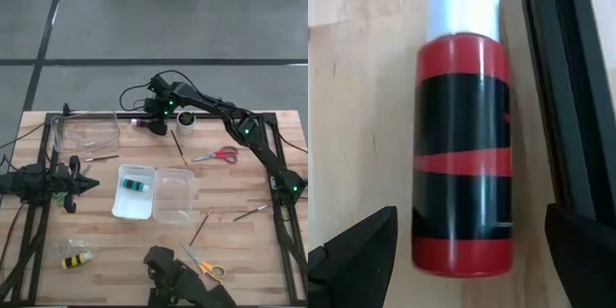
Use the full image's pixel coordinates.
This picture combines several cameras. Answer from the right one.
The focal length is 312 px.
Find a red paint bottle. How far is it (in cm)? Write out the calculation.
Pixel: (463, 163)
Opposite edges: (415, 138), (509, 138)
Span in pixels = 509 - 415 = 94 px
True span ≈ 3.0 cm
Distance = focal length × true span / span in pixels = 312 × 3.0 / 94 = 10.0 cm
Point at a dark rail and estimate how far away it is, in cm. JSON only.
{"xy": [576, 113], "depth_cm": 10.5}
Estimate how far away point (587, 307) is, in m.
0.083
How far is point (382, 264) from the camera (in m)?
0.088
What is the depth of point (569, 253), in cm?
9.1
